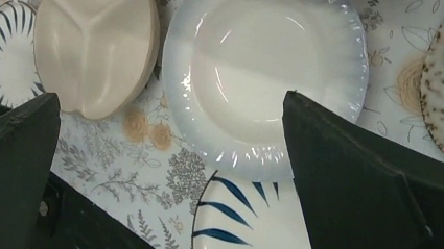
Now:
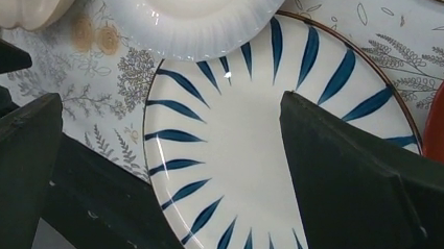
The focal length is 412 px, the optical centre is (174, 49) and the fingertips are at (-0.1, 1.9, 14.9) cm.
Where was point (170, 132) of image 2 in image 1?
[218, 232]
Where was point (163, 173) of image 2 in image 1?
out of view
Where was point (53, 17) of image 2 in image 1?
[113, 111]
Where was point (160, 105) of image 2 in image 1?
[210, 207]
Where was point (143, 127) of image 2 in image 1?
[193, 224]
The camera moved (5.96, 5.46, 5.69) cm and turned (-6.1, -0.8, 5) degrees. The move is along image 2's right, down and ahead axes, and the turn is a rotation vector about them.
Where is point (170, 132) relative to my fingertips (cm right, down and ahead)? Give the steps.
Same point in image 1: (218, 232)
Lens distortion: small
With the camera's turn undone = (218, 232) rotated by (6.1, 0.8, -5) degrees = (235, 177)
Shift in x = 235 - 170 = 65 px
Pixels from centre = 235 - 174 = 61 px
Depth = (focal length * move right - pixels from centre * move ahead) / shift = (412 * 5.96 - 61 * 5.69) / 65 = (2455.52 - 347.09) / 65 = 2108.43 / 65 = 32.4 cm
Right of the camera = (x - centre x) * depth / focal length = (170 - 174) * 32.4 / 412 = -0.3 cm
Down from the camera = (y - centre y) * depth / focal length = (132 - 49) * 32.4 / 412 = 6.5 cm
From the fingertips = (right, down, depth) - fingertips = (-0.3, 6.5, 32.4) - (-0.1, 1.9, 14.9) = (-0.2, 4.6, 17.5) cm
Between the fingers? no
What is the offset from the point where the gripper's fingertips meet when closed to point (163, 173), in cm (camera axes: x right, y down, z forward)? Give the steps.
Same point in image 1: out of view, so can't triangulate
Depth ~ 33.2 cm
Right of the camera = (x - centre x) * depth / focal length = (163 - 174) * 33.2 / 412 = -0.9 cm
Down from the camera = (y - centre y) * depth / focal length = (173 - 49) * 33.2 / 412 = 10.0 cm
From the fingertips = (right, down, depth) - fingertips = (-0.9, 10.0, 33.2) - (-0.1, 1.9, 14.9) = (-0.8, 8.1, 18.3) cm
Between the fingers? no
